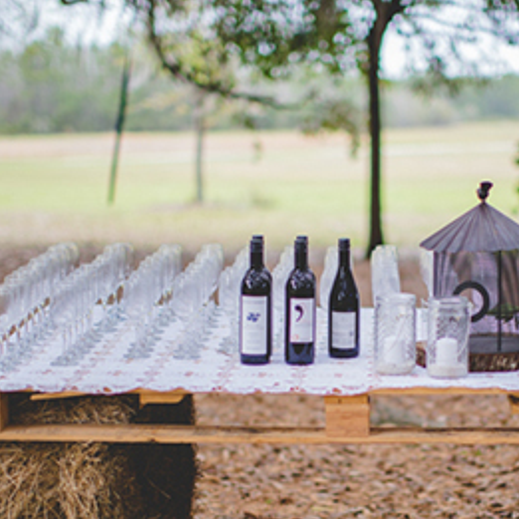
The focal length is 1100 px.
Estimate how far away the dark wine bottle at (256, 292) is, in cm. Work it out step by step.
Edges: (255, 235), (255, 364)
True size: about 36.5 cm
Size in the image = 364 - 235 = 129 px
Distance = focal length * true size / size in the image = 1100 * 36.5 / 129 = 311.2 cm
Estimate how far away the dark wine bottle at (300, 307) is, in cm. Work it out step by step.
Edges: (301, 235), (300, 364)
True size: about 36.7 cm
Size in the image = sqrt((301 - 300)^2 + (364 - 235)^2) = 129 px
Distance = focal length * true size / size in the image = 1100 * 36.7 / 129 = 312.9 cm
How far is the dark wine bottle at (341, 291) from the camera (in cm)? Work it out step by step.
Edges: (344, 238), (343, 358)
True size: about 35.4 cm
Size in the image = sqrt((344 - 343)^2 + (358 - 238)^2) = 120 px
Distance = focal length * true size / size in the image = 1100 * 35.4 / 120 = 324.5 cm
